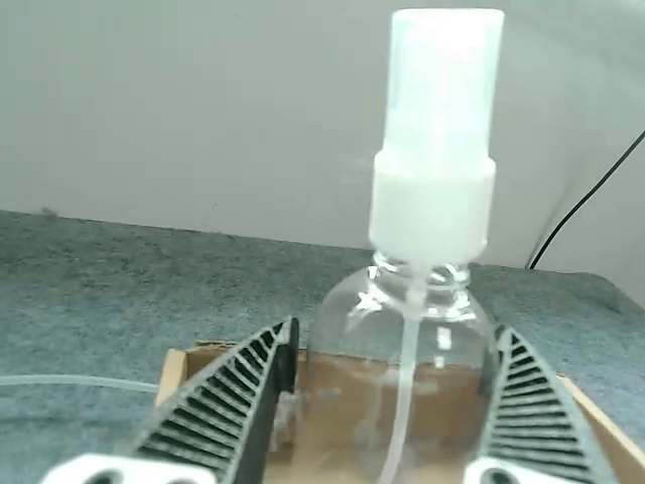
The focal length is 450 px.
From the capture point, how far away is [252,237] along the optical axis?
36.2 cm

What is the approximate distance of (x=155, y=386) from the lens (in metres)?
0.188

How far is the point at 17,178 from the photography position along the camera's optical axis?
303mm

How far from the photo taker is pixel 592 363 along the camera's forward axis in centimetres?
29.7

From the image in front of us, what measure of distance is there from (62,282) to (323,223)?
7.54 inches

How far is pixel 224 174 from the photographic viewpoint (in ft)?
1.107

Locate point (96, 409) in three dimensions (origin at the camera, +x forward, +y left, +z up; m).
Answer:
(0.173, 0.090, -0.063)

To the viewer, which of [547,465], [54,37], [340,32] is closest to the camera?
[547,465]

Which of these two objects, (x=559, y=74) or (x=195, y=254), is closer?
(x=195, y=254)

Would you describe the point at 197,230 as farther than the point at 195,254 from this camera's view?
Yes

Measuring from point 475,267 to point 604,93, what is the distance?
0.183 metres

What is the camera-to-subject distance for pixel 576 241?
17.78 inches

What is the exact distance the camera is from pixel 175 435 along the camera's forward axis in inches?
3.32

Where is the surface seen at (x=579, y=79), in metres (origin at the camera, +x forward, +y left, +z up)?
(0.378, -0.204, 0.135)

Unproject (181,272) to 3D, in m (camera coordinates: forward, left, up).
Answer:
(0.282, 0.094, -0.019)

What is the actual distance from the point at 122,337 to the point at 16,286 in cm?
6.8

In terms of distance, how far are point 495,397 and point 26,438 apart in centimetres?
15.4

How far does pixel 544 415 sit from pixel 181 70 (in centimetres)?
29.6

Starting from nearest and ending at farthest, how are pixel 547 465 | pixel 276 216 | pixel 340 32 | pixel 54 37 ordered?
pixel 547 465, pixel 54 37, pixel 340 32, pixel 276 216

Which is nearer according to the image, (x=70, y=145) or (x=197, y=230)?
(x=70, y=145)

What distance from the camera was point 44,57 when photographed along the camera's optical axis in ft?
0.918

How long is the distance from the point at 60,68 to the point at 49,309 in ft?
0.519

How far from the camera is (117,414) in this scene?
6.81 inches
